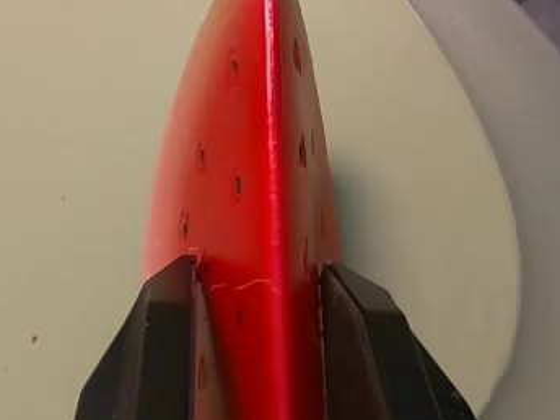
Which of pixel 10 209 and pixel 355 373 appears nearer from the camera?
pixel 355 373

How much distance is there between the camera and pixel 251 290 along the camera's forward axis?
0.113m

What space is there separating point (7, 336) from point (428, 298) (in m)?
0.112

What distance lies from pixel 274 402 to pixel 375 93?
3.39 inches

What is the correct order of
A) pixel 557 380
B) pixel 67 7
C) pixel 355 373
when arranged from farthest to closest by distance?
pixel 67 7
pixel 557 380
pixel 355 373

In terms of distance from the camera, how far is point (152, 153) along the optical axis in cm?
17.2

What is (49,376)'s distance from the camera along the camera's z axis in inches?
6.49

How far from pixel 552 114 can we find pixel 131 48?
0.109 m

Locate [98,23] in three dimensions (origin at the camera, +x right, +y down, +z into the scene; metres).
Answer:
(-0.053, -0.054, 0.184)

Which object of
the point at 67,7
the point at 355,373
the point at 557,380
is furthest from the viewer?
the point at 67,7

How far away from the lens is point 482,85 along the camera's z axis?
157 millimetres

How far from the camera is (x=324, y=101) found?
165mm

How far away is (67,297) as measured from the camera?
0.553 feet

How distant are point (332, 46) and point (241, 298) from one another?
0.079 meters

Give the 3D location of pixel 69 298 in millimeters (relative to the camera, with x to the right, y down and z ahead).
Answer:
(-57, 24, 168)

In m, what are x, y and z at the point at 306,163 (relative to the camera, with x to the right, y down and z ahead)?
(0.005, -0.008, 0.118)

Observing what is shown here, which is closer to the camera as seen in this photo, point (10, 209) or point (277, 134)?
point (277, 134)

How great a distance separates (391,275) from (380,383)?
6.4 centimetres

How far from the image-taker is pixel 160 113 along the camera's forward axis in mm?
174

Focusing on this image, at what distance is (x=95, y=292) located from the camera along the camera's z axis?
16.7 centimetres

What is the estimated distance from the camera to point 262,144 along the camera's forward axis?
0.113 m

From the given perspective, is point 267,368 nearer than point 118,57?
Yes
